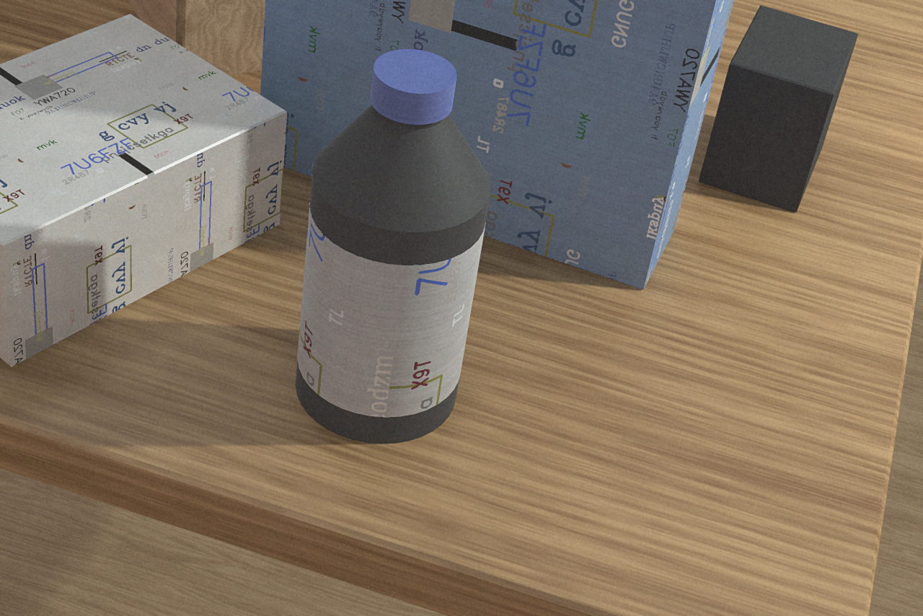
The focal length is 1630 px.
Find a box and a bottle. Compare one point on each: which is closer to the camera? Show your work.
Box: pixel (776, 107), depth ≈ 78.9 cm
Bottle: pixel (391, 259), depth ≈ 59.6 cm
Depths: 59.6 < 78.9
Answer: bottle
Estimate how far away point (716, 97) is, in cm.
89.6
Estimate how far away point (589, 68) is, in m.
0.70
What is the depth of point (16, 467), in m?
0.65
